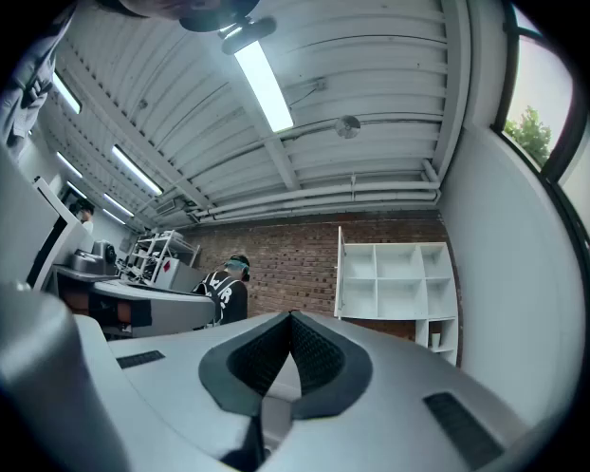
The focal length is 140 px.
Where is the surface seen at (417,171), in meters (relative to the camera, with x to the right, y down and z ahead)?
(1.639, -0.864, 1.477)

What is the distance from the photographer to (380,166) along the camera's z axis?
1585 millimetres

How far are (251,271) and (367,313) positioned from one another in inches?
58.41

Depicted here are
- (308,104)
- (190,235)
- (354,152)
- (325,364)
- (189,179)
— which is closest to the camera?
(325,364)

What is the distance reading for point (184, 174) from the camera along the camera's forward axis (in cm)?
207.5

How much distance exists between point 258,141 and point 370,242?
1818 millimetres

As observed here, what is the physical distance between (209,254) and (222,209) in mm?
875

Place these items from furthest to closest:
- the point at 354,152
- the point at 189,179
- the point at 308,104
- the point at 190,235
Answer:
the point at 190,235
the point at 189,179
the point at 354,152
the point at 308,104

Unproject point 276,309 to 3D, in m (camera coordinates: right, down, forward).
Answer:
(-0.210, 0.836, 1.522)

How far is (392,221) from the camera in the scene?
5.308 feet

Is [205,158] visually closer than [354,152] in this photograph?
No

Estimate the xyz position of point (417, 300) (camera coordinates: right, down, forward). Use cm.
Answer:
(107.4, 56.0, 96.1)

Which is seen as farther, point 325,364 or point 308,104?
point 308,104

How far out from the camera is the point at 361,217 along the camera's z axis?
178.9cm

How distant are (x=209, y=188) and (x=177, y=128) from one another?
118.2 centimetres

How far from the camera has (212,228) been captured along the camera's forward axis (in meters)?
2.73

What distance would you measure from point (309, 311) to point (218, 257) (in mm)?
1716

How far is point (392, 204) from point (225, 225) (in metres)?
2.77

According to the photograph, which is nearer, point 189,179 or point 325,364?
point 325,364

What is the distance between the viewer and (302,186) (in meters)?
2.10

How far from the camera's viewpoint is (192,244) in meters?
2.70

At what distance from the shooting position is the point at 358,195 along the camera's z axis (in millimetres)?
1597

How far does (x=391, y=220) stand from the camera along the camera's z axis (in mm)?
1629
